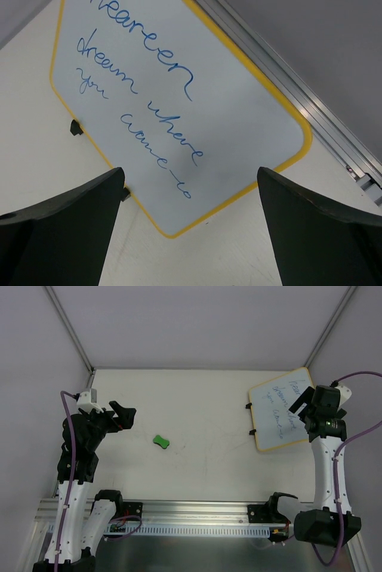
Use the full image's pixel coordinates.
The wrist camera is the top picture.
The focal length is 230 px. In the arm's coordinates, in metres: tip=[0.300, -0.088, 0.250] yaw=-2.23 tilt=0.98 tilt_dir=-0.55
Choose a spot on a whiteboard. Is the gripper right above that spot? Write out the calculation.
Whiteboard: pixel (180, 107)
Spot straight below the gripper: (206, 170)
Offset right in the picture ≈ -0.027 m
Offset up in the picture ≈ 0.070 m
Picture right, in the arm's axes = (cos(yaw), sin(yaw)) = (cos(-2.23), sin(-2.23)) = (-0.612, -0.790)
Picture up, in the arm's axes = (-sin(yaw), cos(yaw)) = (0.790, -0.612)
Move = offset right · picture right + offset up · picture up = -0.027 · (-0.612, -0.790) + 0.070 · (0.790, -0.612) = (0.072, -0.022) m
Target = tip + move = (0.300, -0.088) + (0.072, -0.022) = (0.372, -0.110) m
Distance to move = √(0.072² + (-0.022)²) = 0.075 m
Lined up (within 0.02 m)? 0.075 ≥ 0.02, so no
